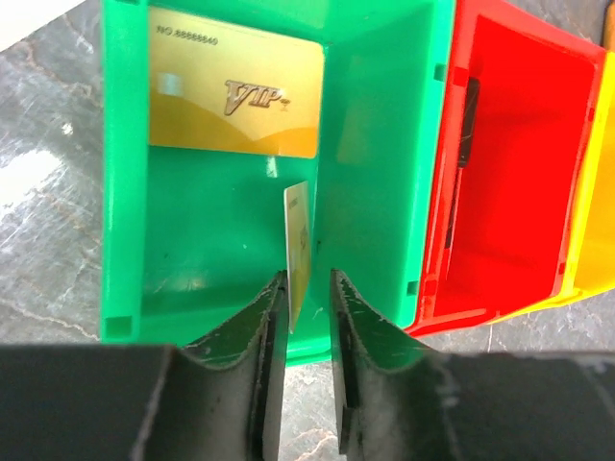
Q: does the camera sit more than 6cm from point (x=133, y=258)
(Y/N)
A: Y
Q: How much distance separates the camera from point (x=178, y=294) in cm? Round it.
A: 19cm
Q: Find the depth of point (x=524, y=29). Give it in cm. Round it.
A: 16cm
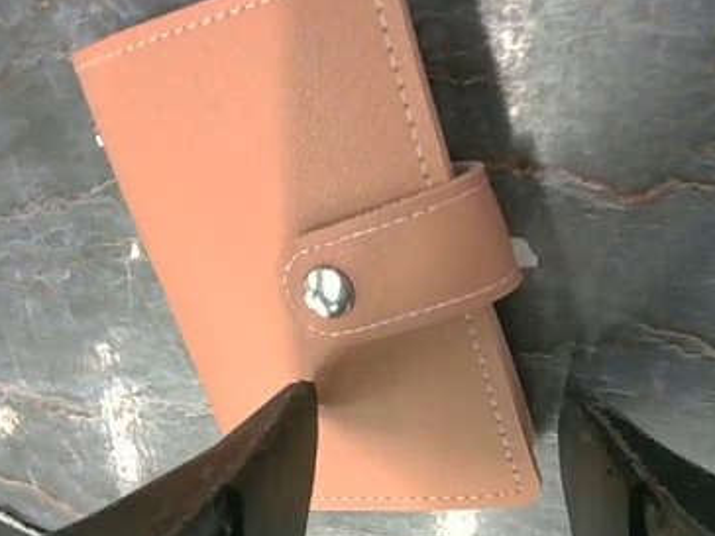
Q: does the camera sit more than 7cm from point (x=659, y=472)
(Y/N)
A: Y
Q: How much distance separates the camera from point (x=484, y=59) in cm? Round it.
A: 13cm
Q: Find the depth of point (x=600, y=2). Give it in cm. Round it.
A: 12cm
